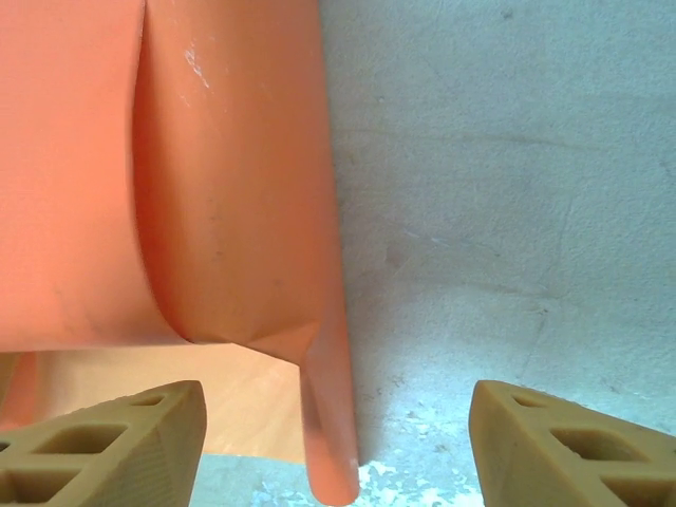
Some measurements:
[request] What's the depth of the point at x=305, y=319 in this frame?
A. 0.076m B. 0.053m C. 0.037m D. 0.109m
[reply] D. 0.109m
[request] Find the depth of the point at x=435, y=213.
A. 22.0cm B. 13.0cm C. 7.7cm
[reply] B. 13.0cm
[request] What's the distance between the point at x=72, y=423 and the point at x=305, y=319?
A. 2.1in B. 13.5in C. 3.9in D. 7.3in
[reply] A. 2.1in
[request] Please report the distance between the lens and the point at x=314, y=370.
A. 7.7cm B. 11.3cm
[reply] B. 11.3cm
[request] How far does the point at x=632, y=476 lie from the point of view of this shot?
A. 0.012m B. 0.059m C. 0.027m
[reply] B. 0.059m
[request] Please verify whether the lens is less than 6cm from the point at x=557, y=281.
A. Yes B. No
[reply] B. No
